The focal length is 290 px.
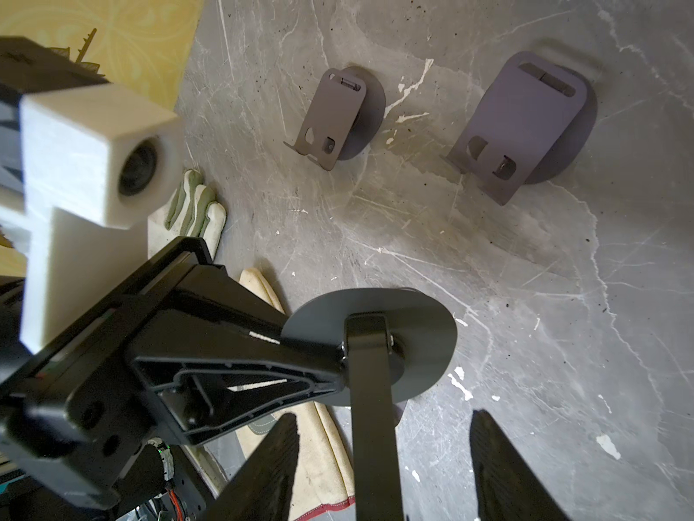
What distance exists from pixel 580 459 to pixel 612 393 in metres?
0.048

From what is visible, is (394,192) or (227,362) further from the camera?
(394,192)

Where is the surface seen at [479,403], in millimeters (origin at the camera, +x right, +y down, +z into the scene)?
(105, 105, 220)

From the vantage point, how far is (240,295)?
138 millimetres

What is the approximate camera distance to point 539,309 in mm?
200

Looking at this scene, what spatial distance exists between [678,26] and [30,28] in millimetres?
650

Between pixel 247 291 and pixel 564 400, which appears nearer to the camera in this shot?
pixel 247 291

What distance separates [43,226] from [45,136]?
1.02 inches

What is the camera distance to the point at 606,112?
183 millimetres

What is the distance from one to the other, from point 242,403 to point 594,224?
0.773 feet

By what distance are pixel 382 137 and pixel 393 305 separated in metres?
0.208

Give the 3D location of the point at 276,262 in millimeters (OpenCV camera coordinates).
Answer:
(-77, 2, 344)

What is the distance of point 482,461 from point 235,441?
36.8cm

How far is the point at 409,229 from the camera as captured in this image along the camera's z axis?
0.846 feet

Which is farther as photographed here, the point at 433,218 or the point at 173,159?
the point at 433,218

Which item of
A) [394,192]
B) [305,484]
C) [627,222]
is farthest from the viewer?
[305,484]

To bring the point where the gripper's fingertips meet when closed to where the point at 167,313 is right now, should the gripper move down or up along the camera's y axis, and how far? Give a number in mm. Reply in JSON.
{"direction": "up", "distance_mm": 32}

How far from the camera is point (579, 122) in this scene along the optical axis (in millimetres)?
191

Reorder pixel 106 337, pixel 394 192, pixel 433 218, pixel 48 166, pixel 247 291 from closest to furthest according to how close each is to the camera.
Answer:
1. pixel 48 166
2. pixel 106 337
3. pixel 247 291
4. pixel 433 218
5. pixel 394 192

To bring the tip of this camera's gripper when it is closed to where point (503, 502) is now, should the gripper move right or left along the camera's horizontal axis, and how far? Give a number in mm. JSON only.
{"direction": "right", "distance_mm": 26}

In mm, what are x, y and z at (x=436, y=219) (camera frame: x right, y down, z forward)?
(78, -33, 245)

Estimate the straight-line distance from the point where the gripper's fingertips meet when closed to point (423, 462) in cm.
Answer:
19.2

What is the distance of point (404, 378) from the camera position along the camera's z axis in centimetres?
12.7

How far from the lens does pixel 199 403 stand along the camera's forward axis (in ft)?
0.431

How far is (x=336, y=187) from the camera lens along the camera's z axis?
302 mm

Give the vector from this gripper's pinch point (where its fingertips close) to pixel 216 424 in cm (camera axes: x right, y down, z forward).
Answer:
(-6.6, 1.4, 3.7)

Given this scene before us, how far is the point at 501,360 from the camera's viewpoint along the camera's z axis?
21.2 cm
